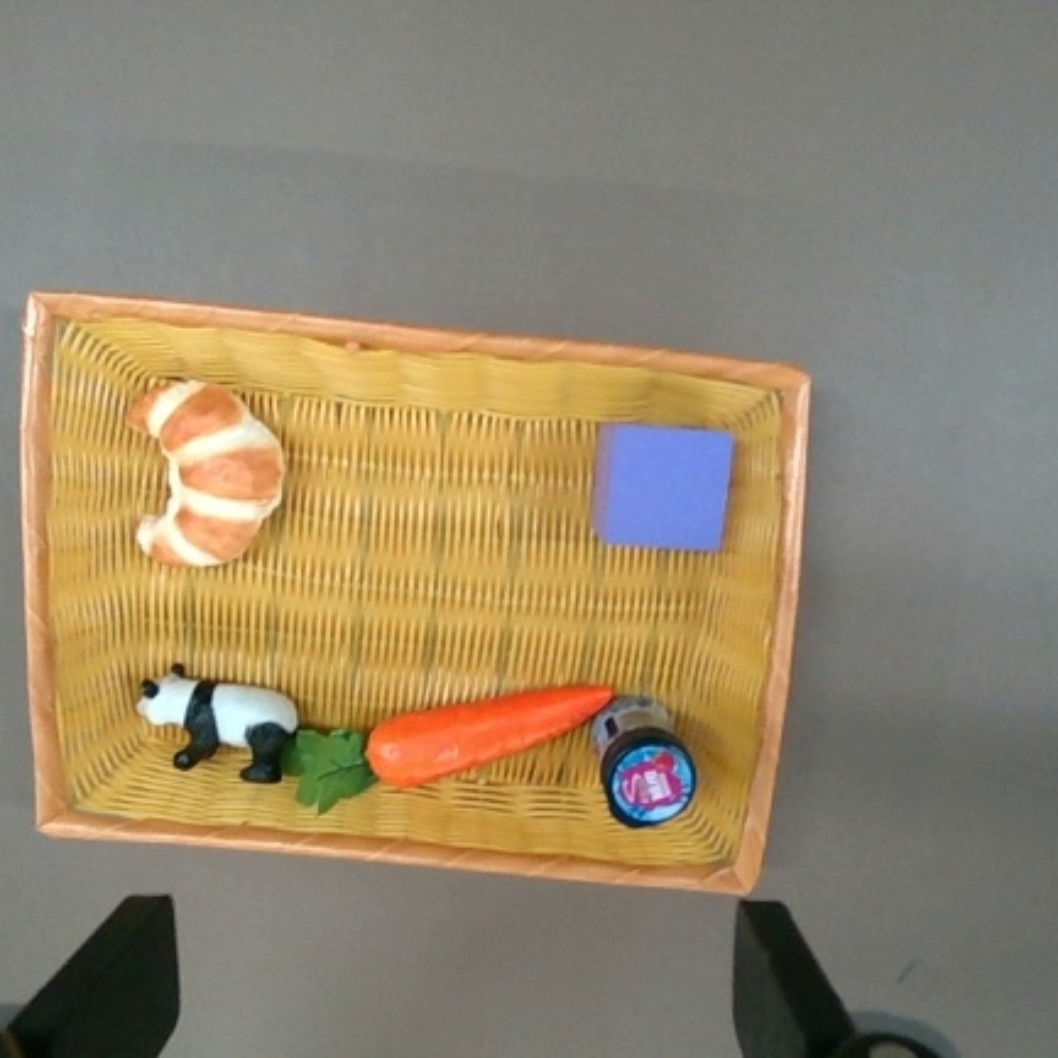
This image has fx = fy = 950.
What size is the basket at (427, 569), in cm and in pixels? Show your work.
Actual size ≈ 39.7 cm
Opposite edges: (24, 561), (791, 625)
Apparent size = √((791 − 24)² + (625 − 561)²) = 770 px
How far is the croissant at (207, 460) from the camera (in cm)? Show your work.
Actual size ≈ 9.6 cm
Opposite edges: (201, 382), (216, 565)
Apparent size = √((216 − 201)² + (565 − 382)²) = 184 px
Distance from the camera = focal length × actual size ÷ apparent size = 950 × 9.6 ÷ 184 = 49.6 cm
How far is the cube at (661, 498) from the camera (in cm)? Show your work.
Actual size ≈ 6.1 cm
Opposite edges: (657, 548), (667, 426)
Apparent size = √((667 − 657)² + (548 − 426)²) = 122 px
Distance from the camera = focal length × actual size ÷ apparent size = 950 × 6.1 ÷ 122 = 47.5 cm
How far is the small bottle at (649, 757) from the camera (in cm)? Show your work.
Actual size ≈ 4.5 cm
Opposite edges: (600, 772), (684, 747)
Apparent size = √((684 − 600)² + (772 − 747)²) = 88 px
Distance from the camera = focal length × actual size ÷ apparent size = 950 × 4.5 ÷ 88 = 48.6 cm
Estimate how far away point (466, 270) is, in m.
0.528
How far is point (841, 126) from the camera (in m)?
0.520
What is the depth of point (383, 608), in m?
0.551
